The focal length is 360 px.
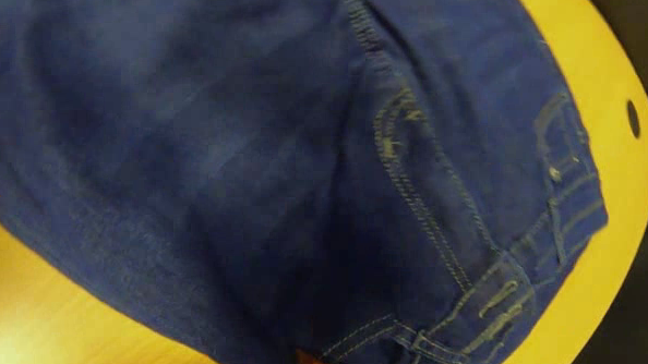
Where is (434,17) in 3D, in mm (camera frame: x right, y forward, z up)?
(69, 181, 112)

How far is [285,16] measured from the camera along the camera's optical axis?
15.1 cm

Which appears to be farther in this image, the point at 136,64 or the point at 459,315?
the point at 459,315

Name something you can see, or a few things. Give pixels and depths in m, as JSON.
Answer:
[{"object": "waistband", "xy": [530, 249], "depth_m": 0.189}, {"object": "desk", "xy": [15, 336], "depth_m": 0.108}, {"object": "jeans", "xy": [191, 119], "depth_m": 0.137}]

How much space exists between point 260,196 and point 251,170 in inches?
0.52

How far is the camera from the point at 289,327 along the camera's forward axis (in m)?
0.14

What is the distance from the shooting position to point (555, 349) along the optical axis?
21.6 cm

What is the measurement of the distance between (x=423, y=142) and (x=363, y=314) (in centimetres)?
10.0

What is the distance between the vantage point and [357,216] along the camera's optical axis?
162 millimetres

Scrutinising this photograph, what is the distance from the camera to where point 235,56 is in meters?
0.14

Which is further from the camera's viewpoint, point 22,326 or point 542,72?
point 542,72

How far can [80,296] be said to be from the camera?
0.404ft

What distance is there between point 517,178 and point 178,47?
0.651 ft

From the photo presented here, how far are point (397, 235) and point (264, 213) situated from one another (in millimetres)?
65

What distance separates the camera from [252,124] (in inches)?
5.75

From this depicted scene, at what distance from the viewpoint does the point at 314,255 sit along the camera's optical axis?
0.15 meters

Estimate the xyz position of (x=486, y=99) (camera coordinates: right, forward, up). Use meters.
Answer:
(0.097, 0.188, 0.057)
